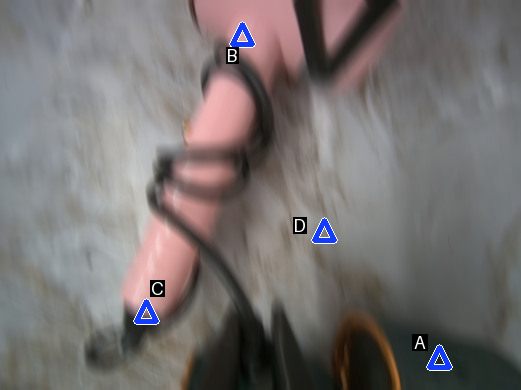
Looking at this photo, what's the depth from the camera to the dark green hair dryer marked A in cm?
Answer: ~13.9 centimetres
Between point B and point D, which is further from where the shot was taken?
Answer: point D
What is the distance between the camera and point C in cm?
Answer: ~12.0 centimetres
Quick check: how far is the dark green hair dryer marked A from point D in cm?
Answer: ~9.9 centimetres
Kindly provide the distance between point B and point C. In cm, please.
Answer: ~15.3 centimetres
